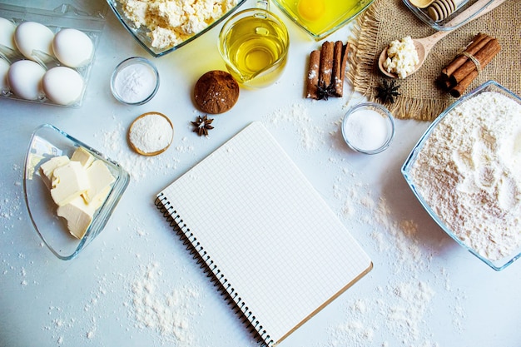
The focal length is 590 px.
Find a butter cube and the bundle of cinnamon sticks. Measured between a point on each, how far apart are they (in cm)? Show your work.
Butter cube: at (98, 183), depth ≈ 63.8 cm
Bundle of cinnamon sticks: at (468, 64), depth ≈ 64.2 cm
Offset in the image plane ≈ 41.9 cm
Depth offset = 64.2 - 63.8 = 0.4 cm
Distance = √(offset in the image plane² + depth offset²) = √(41.9² + 0.4²) = 41.9 cm
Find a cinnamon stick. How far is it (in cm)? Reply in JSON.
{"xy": [339, 67], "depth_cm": 66.5}
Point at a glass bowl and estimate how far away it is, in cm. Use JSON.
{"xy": [43, 199], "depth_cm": 64.9}
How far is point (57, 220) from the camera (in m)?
0.65
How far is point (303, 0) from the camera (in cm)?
65.8
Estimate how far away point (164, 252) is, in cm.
66.8
